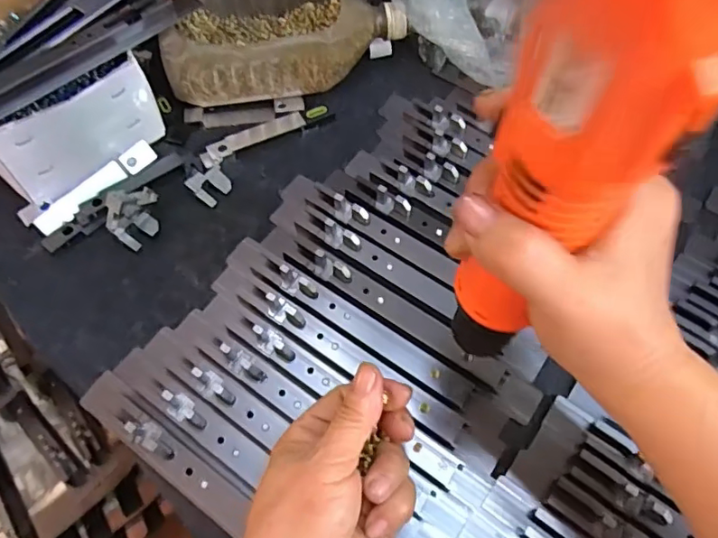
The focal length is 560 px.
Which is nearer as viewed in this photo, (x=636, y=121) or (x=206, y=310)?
(x=636, y=121)

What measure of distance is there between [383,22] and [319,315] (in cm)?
26.8

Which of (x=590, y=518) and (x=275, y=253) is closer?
(x=590, y=518)

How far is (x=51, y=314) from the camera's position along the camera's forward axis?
1.271ft

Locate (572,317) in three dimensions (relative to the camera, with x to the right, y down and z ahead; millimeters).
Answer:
(73, 16, 193)

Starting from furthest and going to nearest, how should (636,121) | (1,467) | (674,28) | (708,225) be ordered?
(1,467) → (708,225) → (636,121) → (674,28)

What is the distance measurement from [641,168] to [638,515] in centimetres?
24.4

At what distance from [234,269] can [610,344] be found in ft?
0.860

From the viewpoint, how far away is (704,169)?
0.450 m

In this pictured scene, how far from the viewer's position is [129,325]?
1.246 feet

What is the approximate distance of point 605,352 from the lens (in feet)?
0.685

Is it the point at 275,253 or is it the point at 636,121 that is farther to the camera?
the point at 275,253

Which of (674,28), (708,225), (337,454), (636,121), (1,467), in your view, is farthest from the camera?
(1,467)

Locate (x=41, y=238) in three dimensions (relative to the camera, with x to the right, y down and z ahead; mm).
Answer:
(-232, -22, 410)

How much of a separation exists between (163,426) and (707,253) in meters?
0.393

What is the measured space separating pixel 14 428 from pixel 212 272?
474mm

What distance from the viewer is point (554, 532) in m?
0.310

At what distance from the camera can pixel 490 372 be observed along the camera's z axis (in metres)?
0.350

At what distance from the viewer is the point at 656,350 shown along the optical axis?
8.32 inches

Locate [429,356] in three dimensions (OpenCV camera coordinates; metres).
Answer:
(0.044, 0.055, 0.356)

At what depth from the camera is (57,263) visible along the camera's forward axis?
405 millimetres

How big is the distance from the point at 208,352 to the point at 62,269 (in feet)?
0.440

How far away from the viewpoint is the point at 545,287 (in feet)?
0.605
